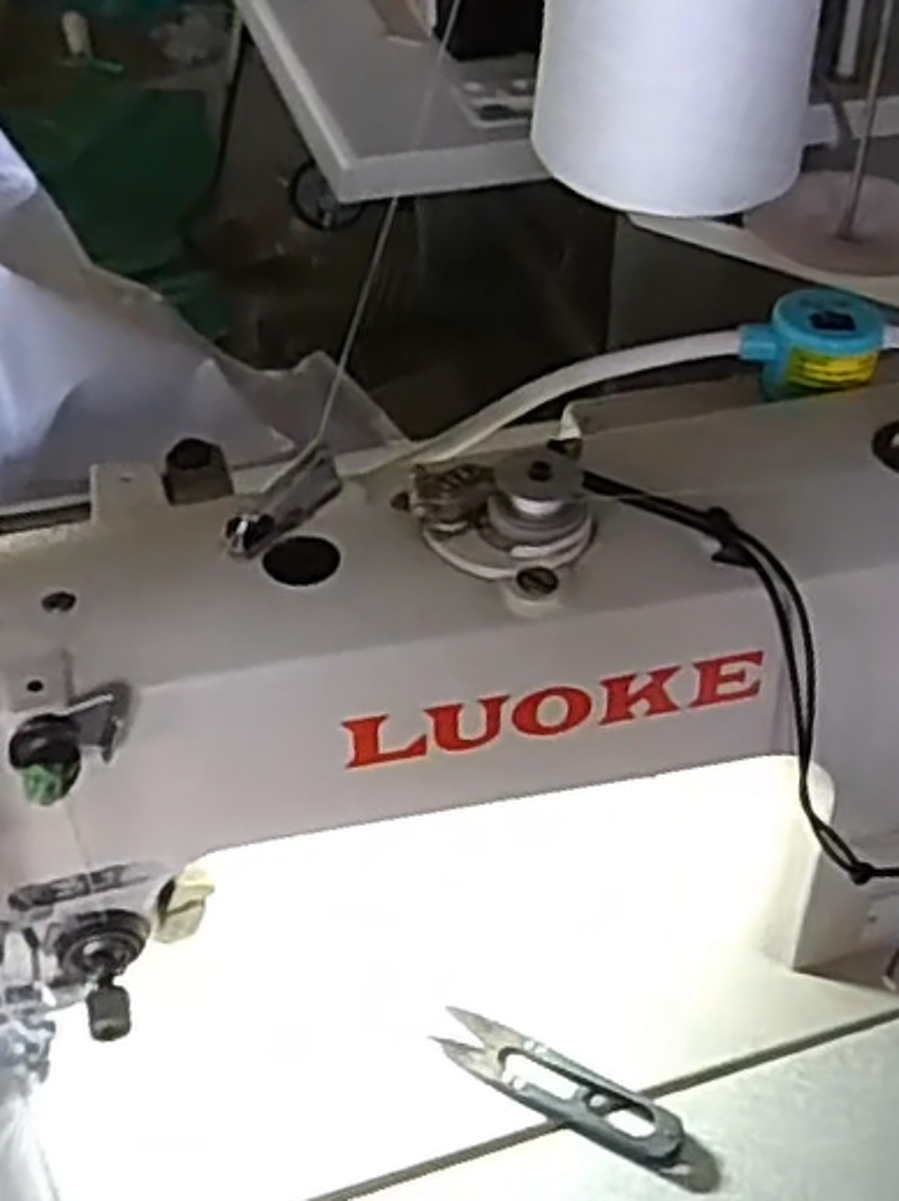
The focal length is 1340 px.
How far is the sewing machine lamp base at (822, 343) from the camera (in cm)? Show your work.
Endpoints: (741, 340), (884, 340)
Physical span ≈ 5.2 cm
Apparent span = 884 - 741 = 143 px
Distance = focal length · physical span / apparent span = 1340 · 5.2 / 143 = 48.7 cm
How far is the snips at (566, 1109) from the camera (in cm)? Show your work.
Endpoints: (433, 1037), (679, 1164)
Physical span ≈ 10.2 cm
Apparent span = √((679 - 433)² + (1164 - 1037)²) = 277 px
Distance = focal length · physical span / apparent span = 1340 · 10.2 / 277 = 49.3 cm
